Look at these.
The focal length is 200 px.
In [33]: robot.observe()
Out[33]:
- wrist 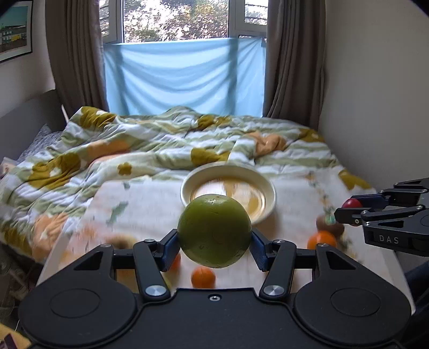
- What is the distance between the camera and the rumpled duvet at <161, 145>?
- approximately 92.6 cm
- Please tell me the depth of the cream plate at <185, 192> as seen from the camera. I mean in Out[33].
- approximately 39.9 cm
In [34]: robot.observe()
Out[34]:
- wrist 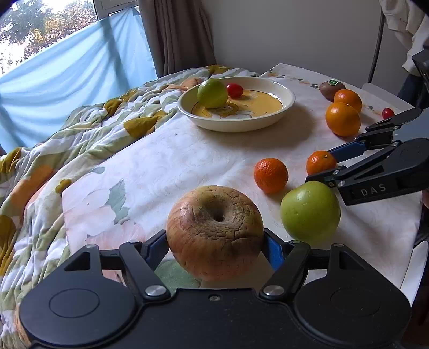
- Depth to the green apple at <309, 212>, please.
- approximately 13.0 cm
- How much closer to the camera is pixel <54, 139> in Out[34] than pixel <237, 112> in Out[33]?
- 92.9 cm
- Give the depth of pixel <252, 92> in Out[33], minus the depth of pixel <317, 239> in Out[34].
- 130.0 cm
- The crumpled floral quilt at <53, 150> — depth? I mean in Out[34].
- approximately 58.0 cm
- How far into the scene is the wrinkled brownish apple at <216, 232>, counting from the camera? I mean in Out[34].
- approximately 11.1 cm
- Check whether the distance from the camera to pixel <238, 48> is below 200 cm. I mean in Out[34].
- yes
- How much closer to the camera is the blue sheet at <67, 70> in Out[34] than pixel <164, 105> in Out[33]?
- 60.2 cm
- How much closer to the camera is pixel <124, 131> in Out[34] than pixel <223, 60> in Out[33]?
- 65.5 cm
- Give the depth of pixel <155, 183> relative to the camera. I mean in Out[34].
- approximately 22.7 cm
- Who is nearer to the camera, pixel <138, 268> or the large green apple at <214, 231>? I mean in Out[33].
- pixel <138, 268>
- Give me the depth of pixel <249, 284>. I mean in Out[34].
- approximately 13.9 cm
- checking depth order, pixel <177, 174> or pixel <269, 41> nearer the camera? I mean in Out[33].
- pixel <177, 174>
